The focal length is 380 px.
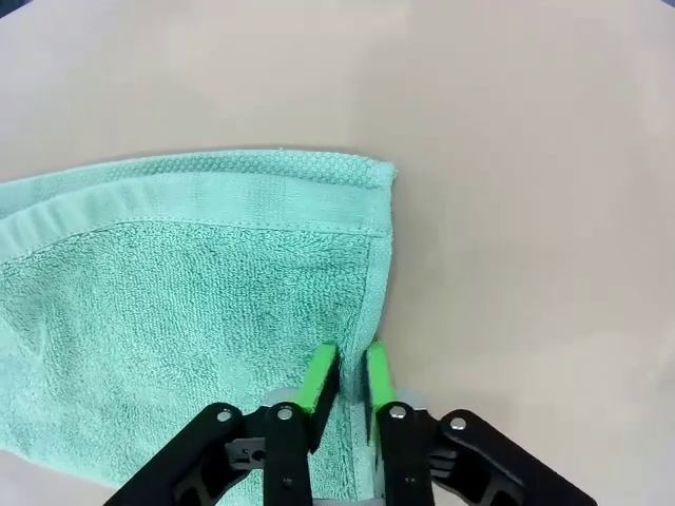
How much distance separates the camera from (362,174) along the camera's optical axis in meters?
0.13

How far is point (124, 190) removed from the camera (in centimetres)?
13.0

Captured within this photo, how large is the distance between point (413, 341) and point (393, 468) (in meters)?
0.08

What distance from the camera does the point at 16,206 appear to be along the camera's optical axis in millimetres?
136

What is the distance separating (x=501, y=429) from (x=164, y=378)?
15.5 centimetres

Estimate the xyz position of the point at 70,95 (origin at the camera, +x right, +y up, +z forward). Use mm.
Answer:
(-124, 76, 133)

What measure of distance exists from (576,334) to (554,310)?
0.063 feet

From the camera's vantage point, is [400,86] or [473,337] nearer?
[400,86]

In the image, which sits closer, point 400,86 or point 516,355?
point 400,86

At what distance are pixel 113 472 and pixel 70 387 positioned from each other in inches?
2.11

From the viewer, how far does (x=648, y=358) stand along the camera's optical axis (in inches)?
5.89

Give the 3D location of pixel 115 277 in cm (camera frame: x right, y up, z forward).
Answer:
(-9.0, -0.7, 13.7)

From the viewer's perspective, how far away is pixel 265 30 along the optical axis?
126 mm

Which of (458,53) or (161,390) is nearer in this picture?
(458,53)

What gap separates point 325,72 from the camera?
0.424 feet

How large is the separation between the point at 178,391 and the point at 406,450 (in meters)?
0.10

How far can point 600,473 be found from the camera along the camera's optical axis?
0.17 metres

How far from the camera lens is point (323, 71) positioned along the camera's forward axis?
12.9 cm

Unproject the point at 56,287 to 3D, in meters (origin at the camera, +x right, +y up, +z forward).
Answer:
(-0.127, -0.012, 0.139)

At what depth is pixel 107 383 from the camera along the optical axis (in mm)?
147

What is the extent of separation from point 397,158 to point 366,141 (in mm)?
13
